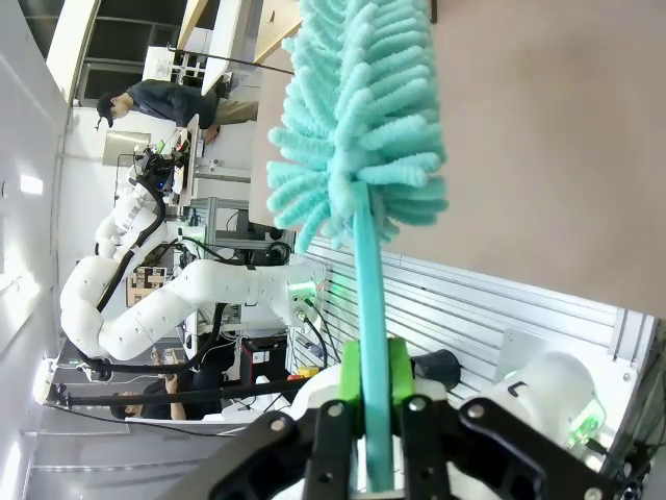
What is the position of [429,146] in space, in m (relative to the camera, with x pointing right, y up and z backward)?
(0.041, 0.044, -0.140)

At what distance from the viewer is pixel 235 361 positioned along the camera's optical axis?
2625mm

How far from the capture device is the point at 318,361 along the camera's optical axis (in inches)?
42.15

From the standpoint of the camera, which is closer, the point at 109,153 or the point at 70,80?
the point at 70,80

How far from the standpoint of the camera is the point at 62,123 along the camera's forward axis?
14.567ft

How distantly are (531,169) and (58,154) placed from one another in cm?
612.6

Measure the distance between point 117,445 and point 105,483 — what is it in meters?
0.541

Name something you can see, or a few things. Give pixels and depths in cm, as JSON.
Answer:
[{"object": "fluffy teal duster", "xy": [359, 116], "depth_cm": 13.7}]

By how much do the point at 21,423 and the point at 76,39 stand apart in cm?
512.0

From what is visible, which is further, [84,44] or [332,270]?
[84,44]

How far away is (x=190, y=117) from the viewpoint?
89.76 inches

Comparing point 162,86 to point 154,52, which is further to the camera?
point 154,52

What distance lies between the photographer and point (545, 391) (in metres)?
0.371

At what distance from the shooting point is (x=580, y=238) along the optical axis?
341 millimetres

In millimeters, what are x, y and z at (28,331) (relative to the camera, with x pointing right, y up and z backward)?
(-3529, -851, -3468)

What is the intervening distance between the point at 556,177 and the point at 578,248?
0.272 feet

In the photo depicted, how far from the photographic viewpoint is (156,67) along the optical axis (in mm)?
4180

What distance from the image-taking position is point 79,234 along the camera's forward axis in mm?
5109
